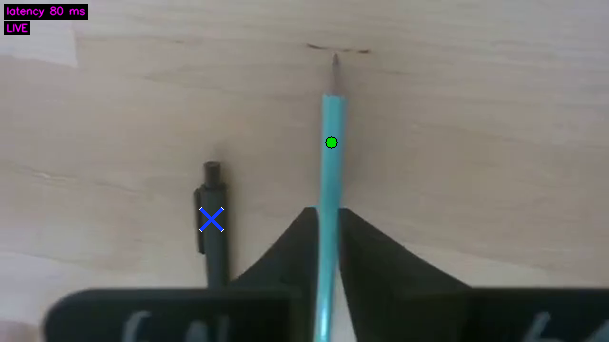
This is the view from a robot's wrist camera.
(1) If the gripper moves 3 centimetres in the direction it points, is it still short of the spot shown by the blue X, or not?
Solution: No
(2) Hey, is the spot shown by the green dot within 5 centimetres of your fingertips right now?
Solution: Yes
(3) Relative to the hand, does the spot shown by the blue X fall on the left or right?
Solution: Left
